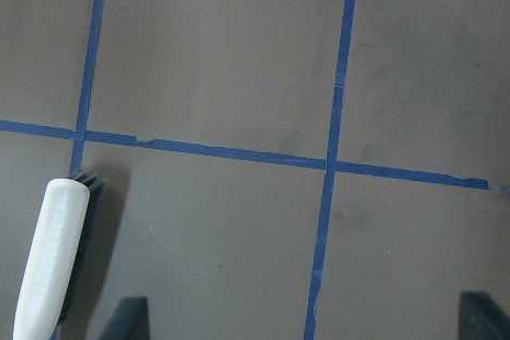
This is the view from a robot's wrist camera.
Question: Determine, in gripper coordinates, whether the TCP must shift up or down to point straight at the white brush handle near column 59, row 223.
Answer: Down.

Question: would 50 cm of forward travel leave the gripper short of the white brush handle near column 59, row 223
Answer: No.

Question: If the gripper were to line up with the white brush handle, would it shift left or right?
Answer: Left.

